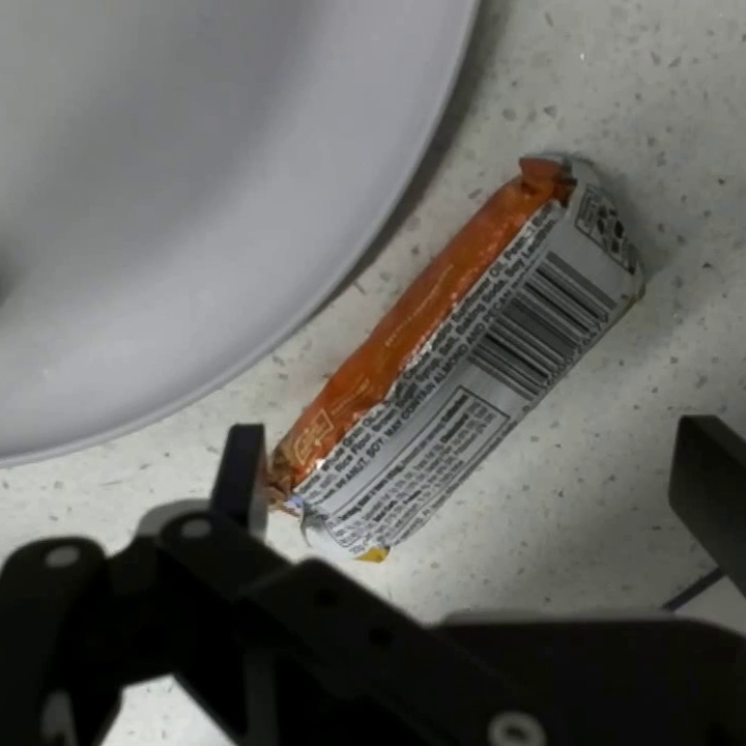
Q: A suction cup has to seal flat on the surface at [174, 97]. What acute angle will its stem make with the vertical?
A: 2°
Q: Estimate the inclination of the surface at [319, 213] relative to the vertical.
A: 65°
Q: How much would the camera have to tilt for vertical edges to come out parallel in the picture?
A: 61°
